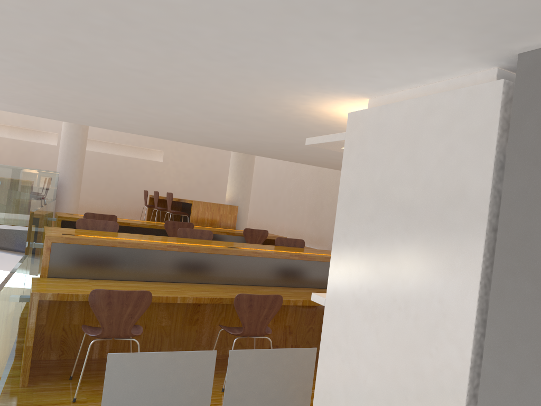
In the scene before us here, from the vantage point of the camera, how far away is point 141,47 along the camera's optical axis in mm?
762

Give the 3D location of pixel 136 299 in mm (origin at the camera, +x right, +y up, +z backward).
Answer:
(-856, -616, -2996)

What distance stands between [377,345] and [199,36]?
56 centimetres

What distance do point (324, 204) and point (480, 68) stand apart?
793 centimetres

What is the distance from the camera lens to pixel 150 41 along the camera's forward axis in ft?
2.38

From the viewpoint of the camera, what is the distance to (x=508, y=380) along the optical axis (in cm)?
56

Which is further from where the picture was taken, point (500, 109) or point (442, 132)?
point (442, 132)

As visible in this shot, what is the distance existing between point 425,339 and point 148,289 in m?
3.08

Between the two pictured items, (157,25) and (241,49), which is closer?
(157,25)

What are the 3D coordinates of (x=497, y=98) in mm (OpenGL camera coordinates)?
(300, 139, -619)

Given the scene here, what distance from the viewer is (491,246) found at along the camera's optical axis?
62 centimetres

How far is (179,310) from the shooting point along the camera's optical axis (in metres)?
3.91

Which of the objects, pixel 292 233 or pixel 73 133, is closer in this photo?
pixel 73 133

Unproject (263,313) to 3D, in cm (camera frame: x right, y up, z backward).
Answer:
(-5, -81, -341)

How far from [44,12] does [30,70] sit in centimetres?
41

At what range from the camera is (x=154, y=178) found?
34.7ft

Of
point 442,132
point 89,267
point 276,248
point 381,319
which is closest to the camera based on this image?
point 442,132

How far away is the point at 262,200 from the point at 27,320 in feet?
26.0

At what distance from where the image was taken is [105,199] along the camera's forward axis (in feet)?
33.2

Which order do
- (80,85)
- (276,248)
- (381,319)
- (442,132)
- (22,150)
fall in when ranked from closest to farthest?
1. (442,132)
2. (381,319)
3. (80,85)
4. (276,248)
5. (22,150)

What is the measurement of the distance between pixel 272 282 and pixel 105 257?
1501mm

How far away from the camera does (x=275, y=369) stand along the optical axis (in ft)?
7.17

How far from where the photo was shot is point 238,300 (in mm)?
3318
